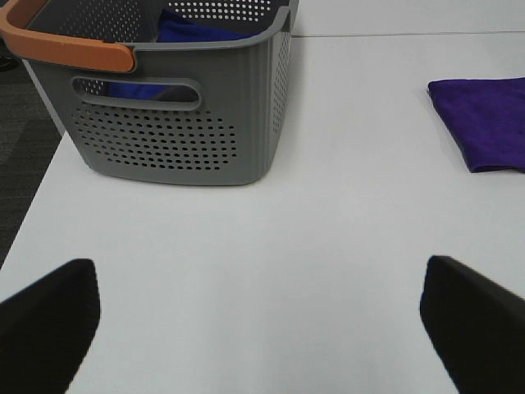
The sideways and vertical offset from the gripper's axis to the orange handle at (x=65, y=45) is 151 mm left and 56 mm up.
The fingertips would draw level with the orange handle at (x=65, y=45) after a forward move of 240 mm.
